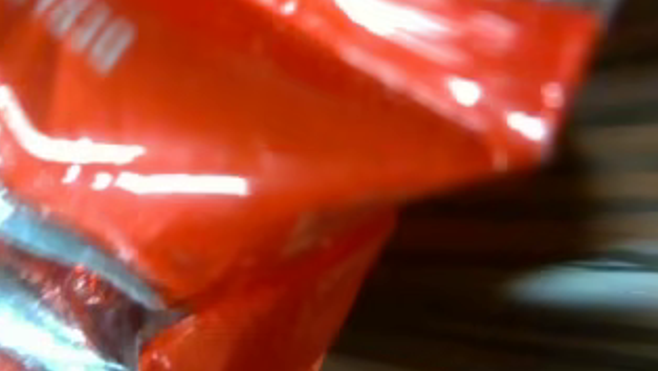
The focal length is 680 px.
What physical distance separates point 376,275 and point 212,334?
30 mm

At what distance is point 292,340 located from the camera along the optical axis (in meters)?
0.070

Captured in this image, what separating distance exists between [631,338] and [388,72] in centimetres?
3.6

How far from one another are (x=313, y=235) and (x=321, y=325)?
0.011m

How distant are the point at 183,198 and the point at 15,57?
0.094 ft

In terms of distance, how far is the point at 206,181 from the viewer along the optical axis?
6.5 cm

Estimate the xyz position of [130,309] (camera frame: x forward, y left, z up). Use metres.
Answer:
(0.079, 0.024, -0.015)

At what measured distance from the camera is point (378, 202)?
66mm

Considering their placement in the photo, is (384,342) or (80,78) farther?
(384,342)

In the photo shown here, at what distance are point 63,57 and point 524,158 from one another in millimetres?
48

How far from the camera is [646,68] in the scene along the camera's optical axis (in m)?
0.059

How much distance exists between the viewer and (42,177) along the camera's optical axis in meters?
0.073

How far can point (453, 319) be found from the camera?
87 millimetres

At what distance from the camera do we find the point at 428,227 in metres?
0.081

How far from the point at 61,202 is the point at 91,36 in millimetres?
19

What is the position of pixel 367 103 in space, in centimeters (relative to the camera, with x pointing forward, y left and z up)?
(6.4, -0.3, 0.7)

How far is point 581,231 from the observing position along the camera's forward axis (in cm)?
7.0

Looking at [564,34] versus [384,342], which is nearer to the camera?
[564,34]

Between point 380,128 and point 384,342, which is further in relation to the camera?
point 384,342

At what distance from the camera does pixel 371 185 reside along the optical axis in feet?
0.209

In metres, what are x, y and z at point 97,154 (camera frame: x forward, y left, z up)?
(0.070, 0.025, 0.003)
